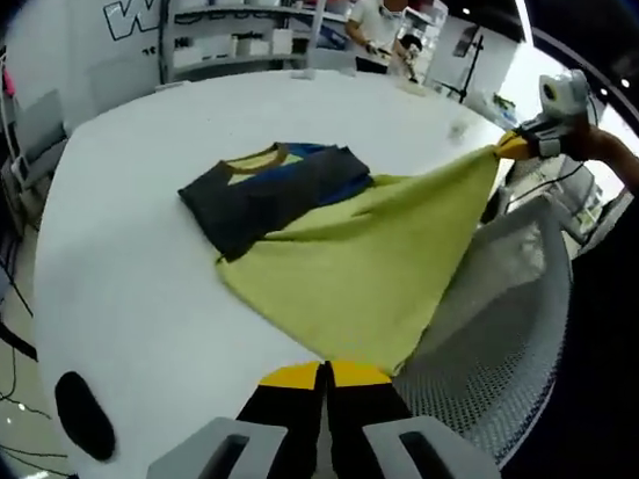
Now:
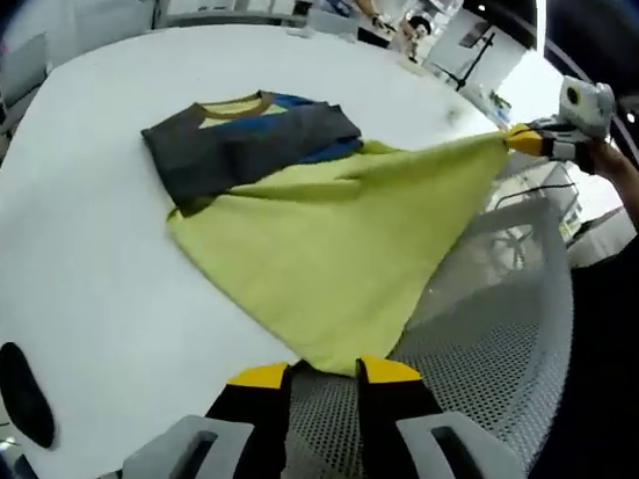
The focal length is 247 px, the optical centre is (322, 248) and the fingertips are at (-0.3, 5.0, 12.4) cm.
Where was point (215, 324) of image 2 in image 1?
[265, 349]
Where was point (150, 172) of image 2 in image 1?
[192, 227]
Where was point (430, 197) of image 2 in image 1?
[435, 218]
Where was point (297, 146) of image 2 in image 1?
[316, 192]
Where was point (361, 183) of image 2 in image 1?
[374, 216]
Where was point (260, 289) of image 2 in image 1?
[301, 317]
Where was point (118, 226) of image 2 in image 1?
[172, 274]
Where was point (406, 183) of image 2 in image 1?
[413, 209]
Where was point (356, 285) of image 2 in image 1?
[380, 304]
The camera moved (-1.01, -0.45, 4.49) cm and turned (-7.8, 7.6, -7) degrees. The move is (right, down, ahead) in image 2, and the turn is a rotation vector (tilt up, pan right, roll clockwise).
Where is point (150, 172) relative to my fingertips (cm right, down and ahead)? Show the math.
In image 1: (192, 227)
Lens distortion: too large to triangulate
Depth ≈ 22.1 cm
Right of the camera ≈ -19.7 cm
Down from the camera ≈ -8.6 cm
From the fingertips = (right, down, depth) − fingertips = (-19.7, -8.6, 22.1) − (-0.3, 5.0, 12.4) = (-19.4, -13.6, 9.7) cm
Between the fingers? no
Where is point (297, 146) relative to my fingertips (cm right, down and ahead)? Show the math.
In image 1: (316, 192)
Lens distortion: small
Corrected for the turn = (316, 192) rotated by (7.8, -7.6, 7) degrees = (291, 152)
Parallax in x = 291 − 297 = -6 px, too small to triangulate
Depth ≈ 30.0 cm
Right of the camera ≈ -3.2 cm
Down from the camera ≈ -13.1 cm
From the fingertips = (right, down, depth) − fingertips = (-3.2, -13.1, 30.0) − (-0.3, 5.0, 12.4) = (-2.9, -18.1, 17.6) cm
Between the fingers? no
